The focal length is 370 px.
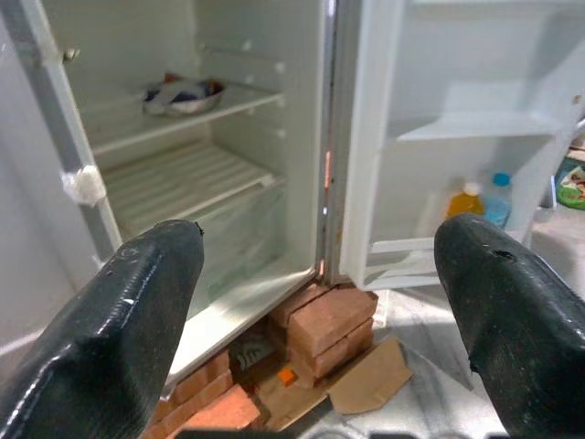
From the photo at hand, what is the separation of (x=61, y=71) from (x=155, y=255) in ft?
1.154

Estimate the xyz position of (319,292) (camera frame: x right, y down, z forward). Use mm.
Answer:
(57, 177, 916)

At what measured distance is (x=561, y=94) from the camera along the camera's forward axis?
2.075 ft

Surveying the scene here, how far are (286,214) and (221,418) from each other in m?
0.467

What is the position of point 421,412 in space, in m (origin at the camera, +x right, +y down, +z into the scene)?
(0.299, 0.456, 0.877)

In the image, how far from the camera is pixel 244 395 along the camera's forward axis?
0.830 metres

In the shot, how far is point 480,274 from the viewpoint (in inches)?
3.07

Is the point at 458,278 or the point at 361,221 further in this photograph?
the point at 361,221

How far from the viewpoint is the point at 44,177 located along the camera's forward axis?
389 mm

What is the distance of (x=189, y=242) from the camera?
0.088 meters

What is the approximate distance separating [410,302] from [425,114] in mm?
666

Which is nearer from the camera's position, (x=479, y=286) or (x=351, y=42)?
(x=479, y=286)

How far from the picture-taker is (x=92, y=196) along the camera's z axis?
40.9cm

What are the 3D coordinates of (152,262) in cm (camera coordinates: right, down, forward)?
(-2.8, 0.8, 7.0)

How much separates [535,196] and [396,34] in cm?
45.1

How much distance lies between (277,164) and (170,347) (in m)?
0.751

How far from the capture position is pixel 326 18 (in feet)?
1.912

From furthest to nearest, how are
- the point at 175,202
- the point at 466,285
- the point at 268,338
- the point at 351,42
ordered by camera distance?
the point at 268,338 > the point at 175,202 > the point at 351,42 > the point at 466,285

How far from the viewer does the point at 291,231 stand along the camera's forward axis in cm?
89.6

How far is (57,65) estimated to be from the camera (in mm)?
329

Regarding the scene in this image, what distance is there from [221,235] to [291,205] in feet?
0.607

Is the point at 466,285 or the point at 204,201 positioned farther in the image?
the point at 204,201

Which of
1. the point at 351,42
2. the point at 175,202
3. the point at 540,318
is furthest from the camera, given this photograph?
the point at 175,202
